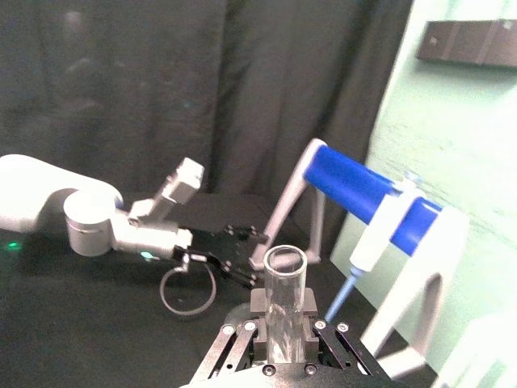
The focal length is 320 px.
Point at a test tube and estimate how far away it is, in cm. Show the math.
Position in the image: (284, 260)
Edge pixels: (266, 303), (303, 303)
Apparent span = 303 − 266 = 37 px
Physical span ≈ 1.8 cm
Distance = focal length × physical span ÷ apparent span = 320 × 1.8 ÷ 37 = 15.6 cm
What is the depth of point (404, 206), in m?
0.40
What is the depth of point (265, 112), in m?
0.89
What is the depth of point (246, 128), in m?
0.90
